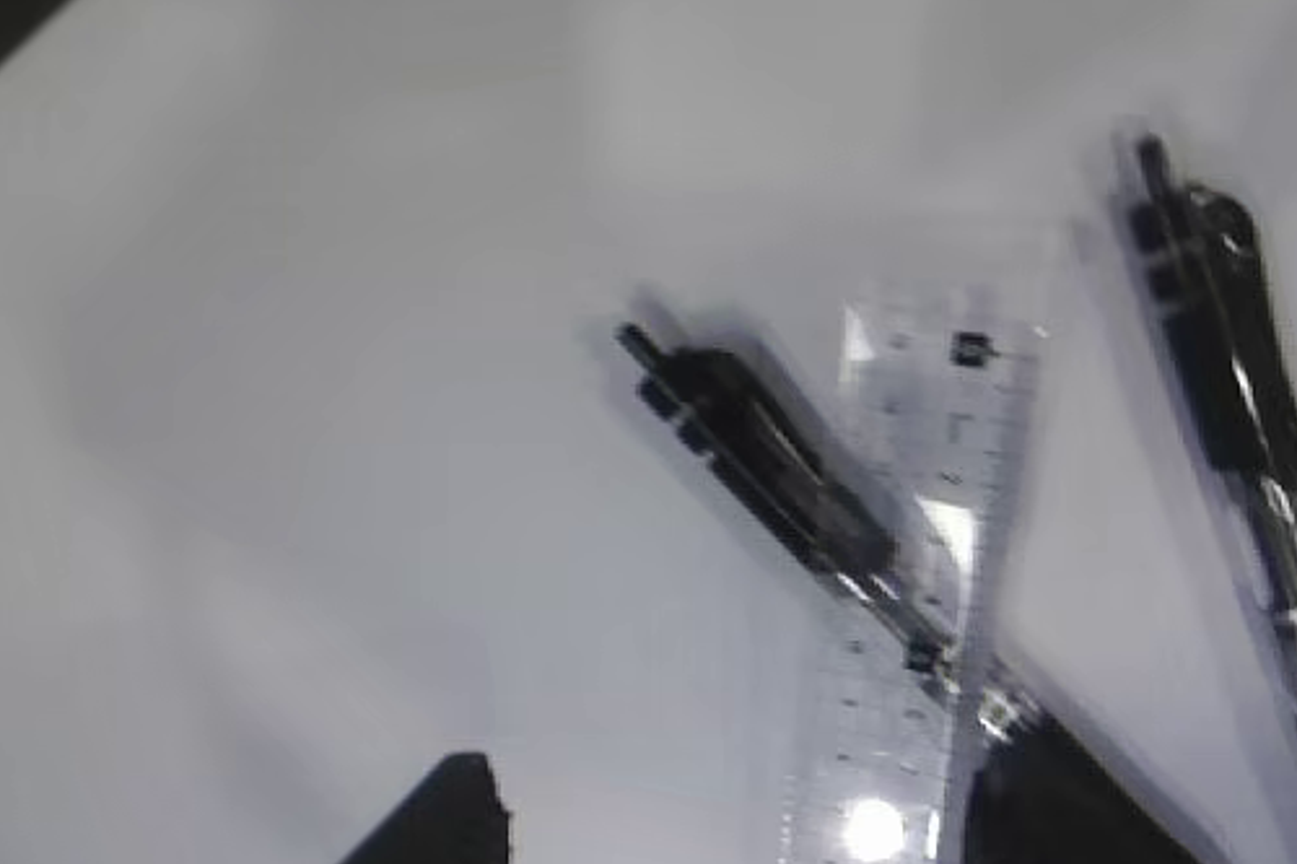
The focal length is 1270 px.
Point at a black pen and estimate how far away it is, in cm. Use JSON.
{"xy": [1191, 232], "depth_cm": 18.5}
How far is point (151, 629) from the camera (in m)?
0.246
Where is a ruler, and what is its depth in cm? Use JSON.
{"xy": [932, 411], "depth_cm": 19.0}
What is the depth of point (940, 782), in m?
0.209
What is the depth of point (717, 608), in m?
0.220
